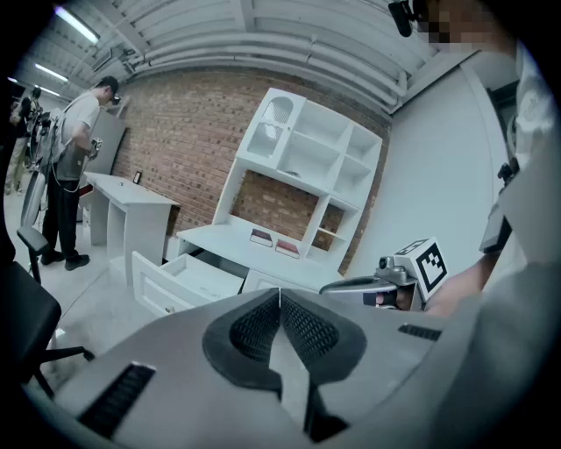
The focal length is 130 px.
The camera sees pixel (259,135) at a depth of 82.0 centimeters.
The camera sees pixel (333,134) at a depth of 105.1 centimeters.
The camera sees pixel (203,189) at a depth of 115.7 centimeters.
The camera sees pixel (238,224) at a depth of 112.1 centimeters.
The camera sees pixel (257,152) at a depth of 83.4 centimeters.
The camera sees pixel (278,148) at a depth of 82.5 centimeters.
